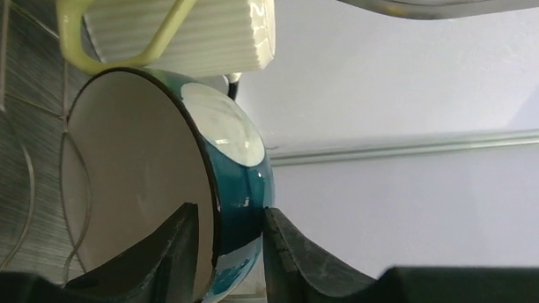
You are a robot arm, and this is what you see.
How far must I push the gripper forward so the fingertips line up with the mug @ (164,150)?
2.0 centimeters
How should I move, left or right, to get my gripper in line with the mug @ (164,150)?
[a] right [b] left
b
